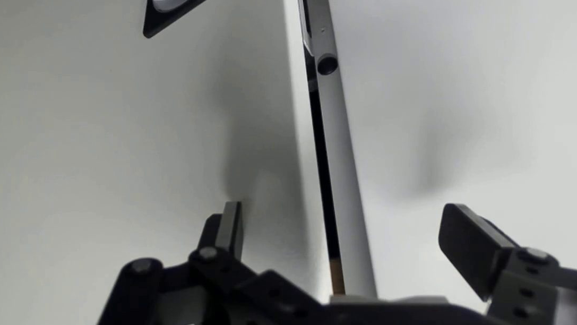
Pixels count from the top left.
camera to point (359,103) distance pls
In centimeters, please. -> 23.5 centimeters
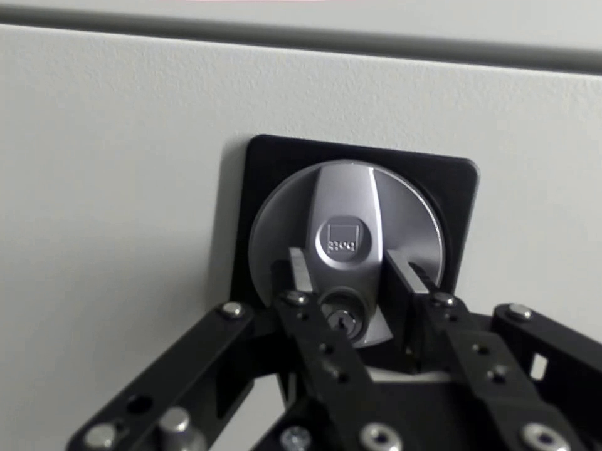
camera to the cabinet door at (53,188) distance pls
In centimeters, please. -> 18.0 centimeters
